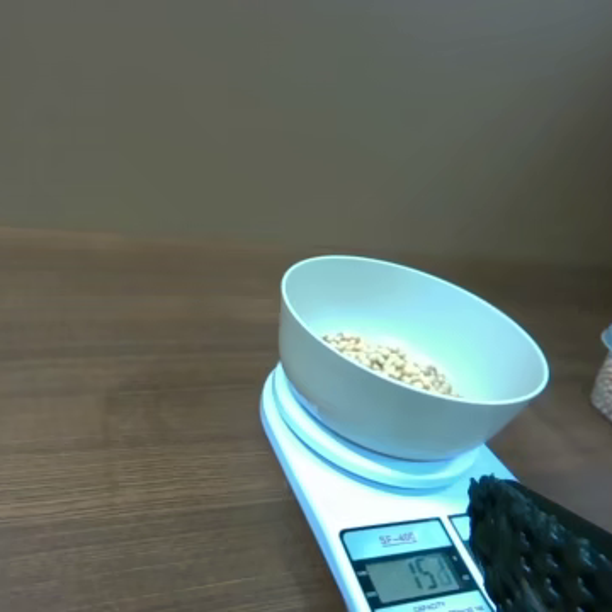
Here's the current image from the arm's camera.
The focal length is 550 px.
> the white bowl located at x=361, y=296 or the white scale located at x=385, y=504 closer to fingers
the white scale
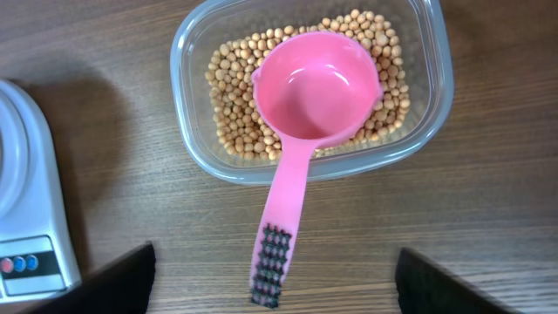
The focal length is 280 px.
> the pink scoop or the white scale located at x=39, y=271 closer to fingers
the pink scoop
